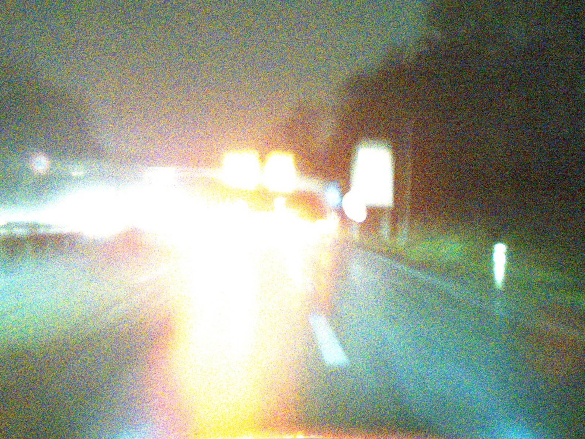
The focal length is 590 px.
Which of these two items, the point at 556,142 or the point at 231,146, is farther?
the point at 231,146

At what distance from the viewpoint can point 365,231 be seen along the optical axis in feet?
123

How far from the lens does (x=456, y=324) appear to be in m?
8.63

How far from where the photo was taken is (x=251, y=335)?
7.71m

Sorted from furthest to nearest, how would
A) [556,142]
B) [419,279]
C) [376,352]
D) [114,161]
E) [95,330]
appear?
[114,161] → [556,142] → [419,279] → [95,330] → [376,352]

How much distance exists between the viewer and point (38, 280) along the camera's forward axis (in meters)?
24.2

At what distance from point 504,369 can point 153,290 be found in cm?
804

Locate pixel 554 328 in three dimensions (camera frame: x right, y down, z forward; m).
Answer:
(3.74, 1.48, 8.34)

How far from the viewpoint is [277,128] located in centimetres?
7950

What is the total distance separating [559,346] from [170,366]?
4.63 m

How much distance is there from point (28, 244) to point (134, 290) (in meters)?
14.2

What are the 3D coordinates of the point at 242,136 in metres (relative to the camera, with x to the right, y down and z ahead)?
(-6.57, -10.41, 77.76)

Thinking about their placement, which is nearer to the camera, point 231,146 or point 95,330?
point 95,330

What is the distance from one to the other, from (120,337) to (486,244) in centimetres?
1838

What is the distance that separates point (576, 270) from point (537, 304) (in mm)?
5398

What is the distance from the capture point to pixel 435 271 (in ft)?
55.2

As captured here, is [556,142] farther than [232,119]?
No

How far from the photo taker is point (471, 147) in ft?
99.2

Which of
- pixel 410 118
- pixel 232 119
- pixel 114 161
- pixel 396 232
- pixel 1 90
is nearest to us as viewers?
pixel 1 90

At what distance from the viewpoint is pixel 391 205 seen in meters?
37.2

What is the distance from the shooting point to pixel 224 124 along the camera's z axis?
7703cm

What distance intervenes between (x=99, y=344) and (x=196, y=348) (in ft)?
4.15

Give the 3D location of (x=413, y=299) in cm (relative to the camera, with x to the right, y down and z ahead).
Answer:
(232, 145, 1124)
